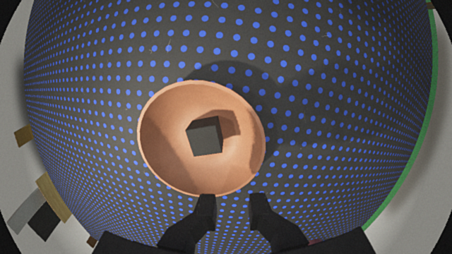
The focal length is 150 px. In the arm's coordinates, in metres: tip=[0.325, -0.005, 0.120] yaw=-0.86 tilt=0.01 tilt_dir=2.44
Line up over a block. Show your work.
Block: pixel (205, 136)
Spot straight below the gripper: (232, 160)
Gap right in the picture ≈ -0.023 m
Gap up in the picture ≈ 0.039 m
Picture right, in the arm's axes = (cos(yaw), sin(yaw)) = (cos(-0.86), sin(-0.86)) = (0.652, -0.758)
Picture up, in the arm's axes = (-sin(yaw), cos(yaw)) = (0.758, 0.652)
Move = gap right × picture right + gap up × picture up = -0.023 × (0.652, -0.758) + 0.039 × (0.758, 0.652) = (0.015, 0.043) m
Target = tip + move = (0.325, -0.005) + (0.015, 0.043) = (0.340, 0.038) m
Distance to move = √(0.015² + 0.043²) = 0.046 m
Already lined up (within 0.02 m)? 0.046 ≥ 0.02, so no
